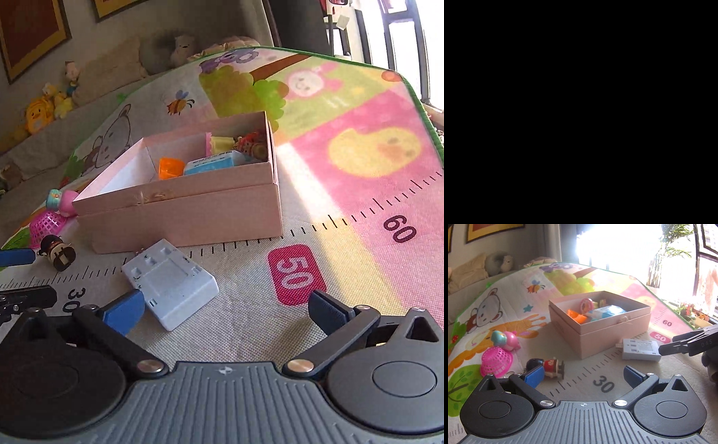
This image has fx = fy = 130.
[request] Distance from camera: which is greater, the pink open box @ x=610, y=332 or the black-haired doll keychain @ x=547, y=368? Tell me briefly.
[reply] I'd go with the pink open box.
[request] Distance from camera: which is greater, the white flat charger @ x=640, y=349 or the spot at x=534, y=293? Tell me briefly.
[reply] I'd go with the spot at x=534, y=293.
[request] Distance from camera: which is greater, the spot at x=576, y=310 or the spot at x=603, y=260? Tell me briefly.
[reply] I'd go with the spot at x=603, y=260.
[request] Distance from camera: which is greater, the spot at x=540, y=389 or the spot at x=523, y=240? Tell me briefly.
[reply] I'd go with the spot at x=523, y=240.
